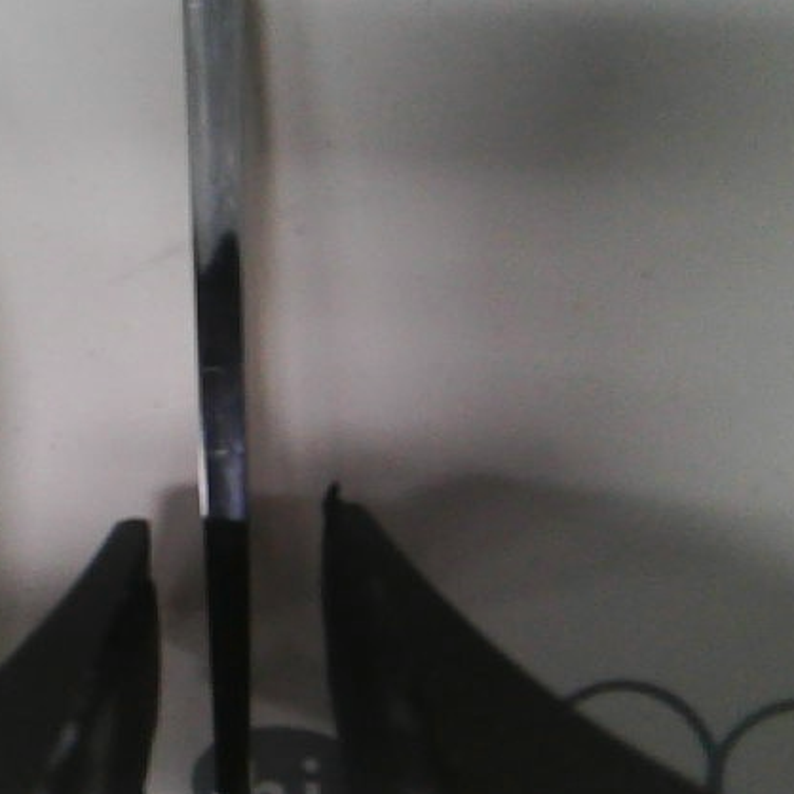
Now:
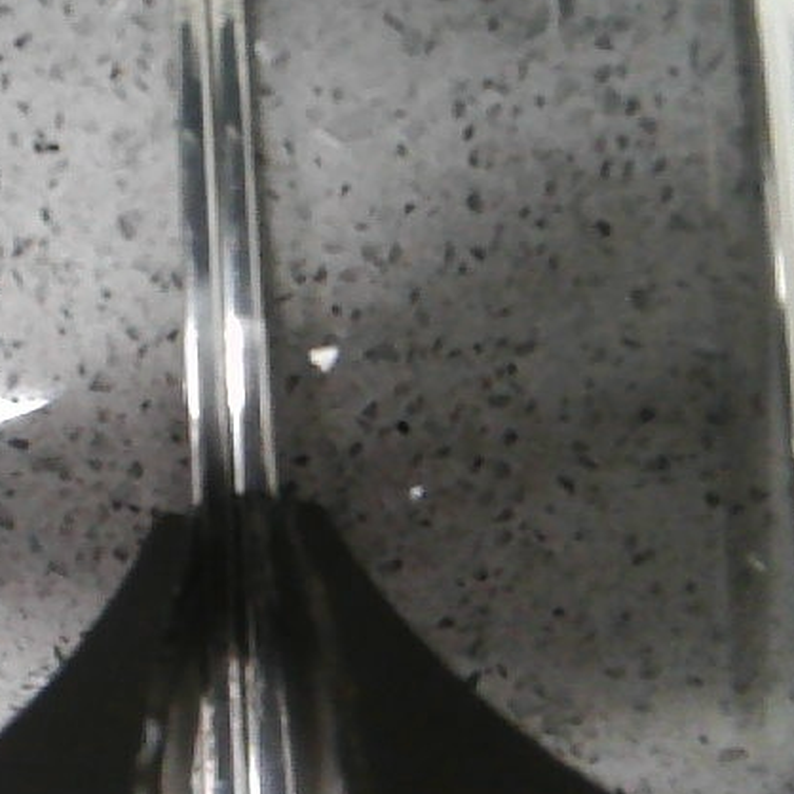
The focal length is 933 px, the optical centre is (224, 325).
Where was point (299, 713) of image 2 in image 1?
on the gripper
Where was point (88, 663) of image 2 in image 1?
on the gripper
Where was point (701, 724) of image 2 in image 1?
out of view
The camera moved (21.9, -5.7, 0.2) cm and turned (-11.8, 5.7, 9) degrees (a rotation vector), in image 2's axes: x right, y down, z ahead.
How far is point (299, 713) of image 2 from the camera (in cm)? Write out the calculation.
Match in image 1: it moves with the camera, so can't triangulate
Depth by eye ≈ 10.3 cm
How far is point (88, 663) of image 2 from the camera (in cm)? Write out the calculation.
Match in image 1: it moves with the camera, so can't triangulate
Depth by eye ≈ 8.0 cm
